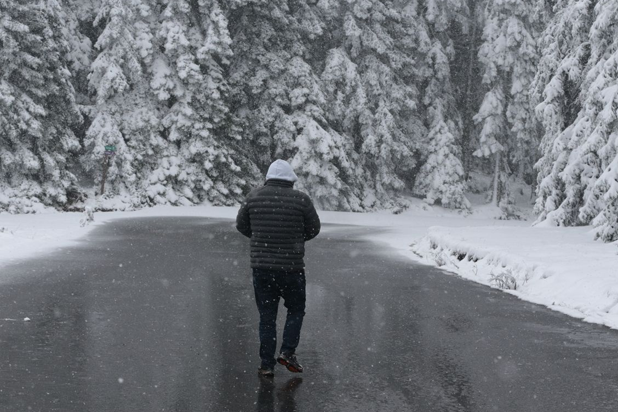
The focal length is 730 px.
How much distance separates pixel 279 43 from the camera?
45001 mm

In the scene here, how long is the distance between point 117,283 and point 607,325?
7.50m

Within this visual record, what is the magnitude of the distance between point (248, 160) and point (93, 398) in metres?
37.1

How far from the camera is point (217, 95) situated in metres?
40.3

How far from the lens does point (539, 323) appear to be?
9.40 metres

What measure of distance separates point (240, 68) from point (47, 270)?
32.5 metres

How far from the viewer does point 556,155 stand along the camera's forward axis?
25191 millimetres

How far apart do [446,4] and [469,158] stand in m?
11.4

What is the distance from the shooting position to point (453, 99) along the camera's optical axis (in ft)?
163

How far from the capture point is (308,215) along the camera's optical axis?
686 centimetres

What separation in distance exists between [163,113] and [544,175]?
22.4 metres

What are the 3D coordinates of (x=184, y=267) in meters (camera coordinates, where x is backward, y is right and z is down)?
(-14.64, -2.50, 1.23)

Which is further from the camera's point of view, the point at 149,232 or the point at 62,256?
the point at 149,232

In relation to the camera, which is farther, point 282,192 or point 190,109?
point 190,109

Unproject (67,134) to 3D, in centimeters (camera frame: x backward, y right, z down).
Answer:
(-3655, -1217, -360)

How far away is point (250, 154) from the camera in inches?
1718

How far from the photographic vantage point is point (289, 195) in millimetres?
6858

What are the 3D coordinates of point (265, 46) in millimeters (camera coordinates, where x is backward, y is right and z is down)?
(-45086, -2669, -9870)

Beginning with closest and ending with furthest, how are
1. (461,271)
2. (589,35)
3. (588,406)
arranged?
(588,406)
(461,271)
(589,35)

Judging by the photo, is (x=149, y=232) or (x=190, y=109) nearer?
(x=149, y=232)

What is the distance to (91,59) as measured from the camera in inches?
1652

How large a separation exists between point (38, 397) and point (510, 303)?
728 cm

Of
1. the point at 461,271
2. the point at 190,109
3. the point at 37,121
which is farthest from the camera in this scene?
the point at 190,109
